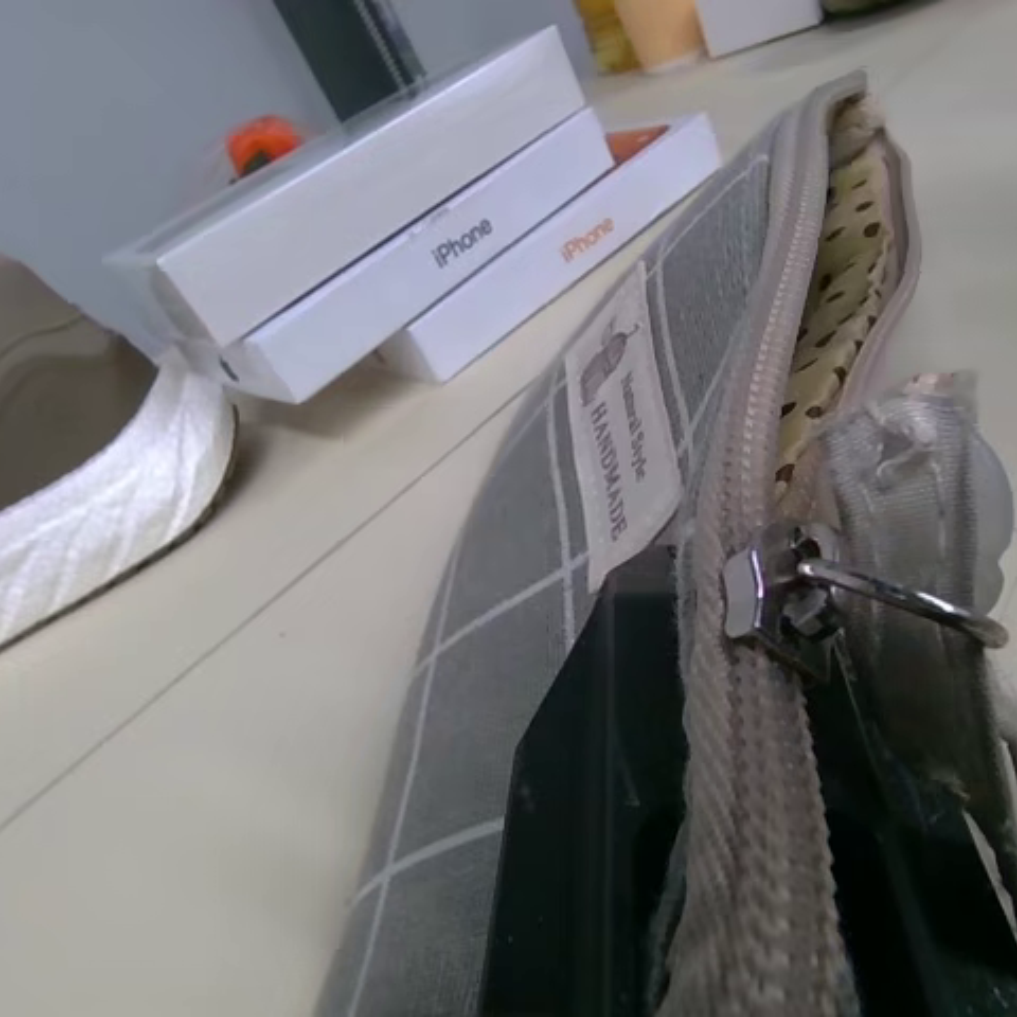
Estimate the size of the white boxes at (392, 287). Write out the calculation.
True size ≈ 17.6 cm
Edge pixels: (242, 389), (603, 147)
Size in pixels = √((603 - 242)² + (389 - 147)²) = 435 px
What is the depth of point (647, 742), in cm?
6.3
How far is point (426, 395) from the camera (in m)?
0.318
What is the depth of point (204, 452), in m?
0.297
